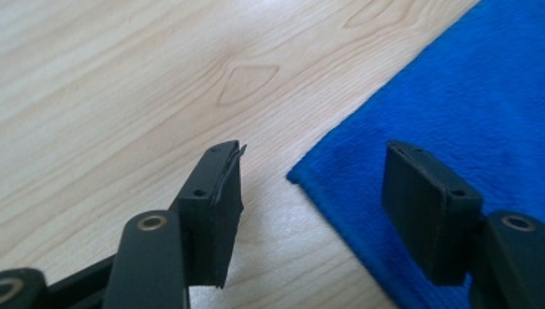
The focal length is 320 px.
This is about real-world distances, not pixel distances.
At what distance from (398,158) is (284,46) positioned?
3.24 inches

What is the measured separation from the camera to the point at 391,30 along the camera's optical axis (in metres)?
0.14

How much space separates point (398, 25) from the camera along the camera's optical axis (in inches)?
5.71

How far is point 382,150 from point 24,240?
13.2 cm

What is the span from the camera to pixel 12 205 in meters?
0.12

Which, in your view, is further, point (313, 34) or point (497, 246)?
point (313, 34)

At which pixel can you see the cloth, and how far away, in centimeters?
[497,81], 12.9 centimeters

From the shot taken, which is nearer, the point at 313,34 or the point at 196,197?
the point at 196,197

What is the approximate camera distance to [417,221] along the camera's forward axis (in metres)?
0.08

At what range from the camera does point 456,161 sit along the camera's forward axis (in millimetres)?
114

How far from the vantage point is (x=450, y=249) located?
70 mm

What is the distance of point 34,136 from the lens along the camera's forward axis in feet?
0.44

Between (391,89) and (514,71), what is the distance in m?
0.05

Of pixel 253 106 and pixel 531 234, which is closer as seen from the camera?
pixel 531 234

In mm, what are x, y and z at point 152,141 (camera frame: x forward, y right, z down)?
(130, -49, -5)

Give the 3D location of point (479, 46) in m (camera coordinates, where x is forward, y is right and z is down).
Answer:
(0.135, 0.091, -0.047)

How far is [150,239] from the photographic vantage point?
6.2 cm
